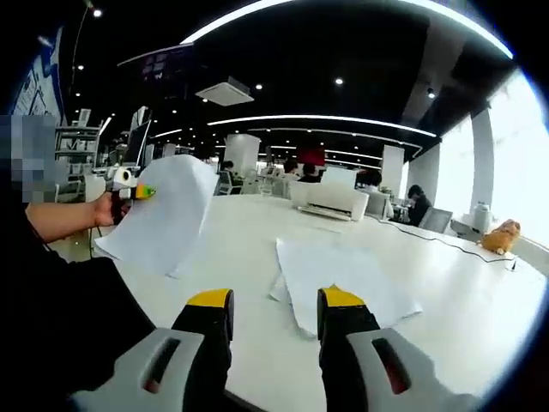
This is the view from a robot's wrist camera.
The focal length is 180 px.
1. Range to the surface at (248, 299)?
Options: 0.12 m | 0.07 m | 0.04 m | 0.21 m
0.21 m
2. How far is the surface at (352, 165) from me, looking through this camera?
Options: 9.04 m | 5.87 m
5.87 m
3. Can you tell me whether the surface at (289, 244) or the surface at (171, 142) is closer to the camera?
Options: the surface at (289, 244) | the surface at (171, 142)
the surface at (289, 244)
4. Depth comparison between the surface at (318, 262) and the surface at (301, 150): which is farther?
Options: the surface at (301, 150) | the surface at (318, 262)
the surface at (301, 150)
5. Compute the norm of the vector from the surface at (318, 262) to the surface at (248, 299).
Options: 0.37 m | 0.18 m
0.18 m
